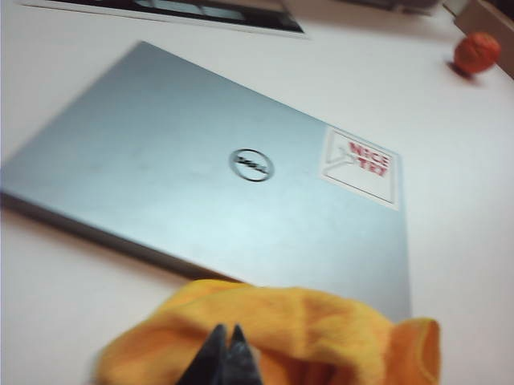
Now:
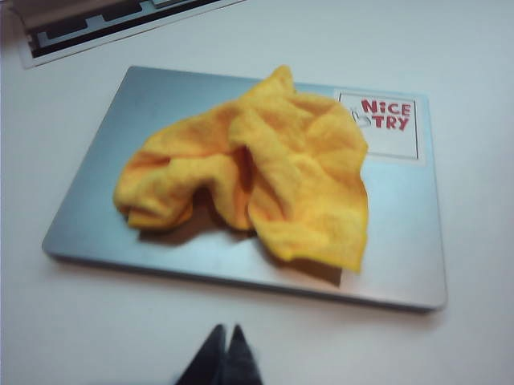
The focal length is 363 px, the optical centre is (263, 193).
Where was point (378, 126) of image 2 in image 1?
[362, 167]
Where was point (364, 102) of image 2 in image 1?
[351, 143]
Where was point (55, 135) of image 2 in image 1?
[36, 74]
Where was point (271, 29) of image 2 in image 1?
[275, 63]
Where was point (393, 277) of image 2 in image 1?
[367, 298]
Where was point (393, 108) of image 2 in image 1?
[375, 157]
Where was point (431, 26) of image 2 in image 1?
[404, 108]
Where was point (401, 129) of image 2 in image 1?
[380, 175]
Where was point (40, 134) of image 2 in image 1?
[20, 68]
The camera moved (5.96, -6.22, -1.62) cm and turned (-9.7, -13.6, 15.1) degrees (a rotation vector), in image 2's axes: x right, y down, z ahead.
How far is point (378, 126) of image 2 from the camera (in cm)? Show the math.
Same point in image 1: (362, 167)
Lens distortion: small
With the camera's turn undone = (362, 167) rotated by (9.7, 13.6, -15.1) degrees = (447, 57)
Shift in x = 447 − 378 = 69 px
Pixels from centre = 447 − 263 = 184 px
Depth = (focal length × move right − pixels from centre × move ahead) / shift = (363 × 5.96 − 184 × (-1.62)) / 69 = (2163.48 − (-298.08)) / 69 = 2461.56 / 69 = 35.7 cm
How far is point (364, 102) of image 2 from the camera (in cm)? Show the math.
Same point in image 1: (351, 143)
Lens distortion: small
With the camera's turn undone = (351, 143) rotated by (9.7, 13.6, -15.1) degrees = (428, 34)
Shift in y = 34 − 102 = -68 px
Pixels from centre = 34 − 193 = -159 px
Depth = (focal length × move down − pixels from centre × move ahead) / shift = (363 × (-6.22) − (-159) × (-1.62)) / (-68) = (-2257.86 − 257.58) / (-68) = -2515.44 / (-68) = 37.0 cm
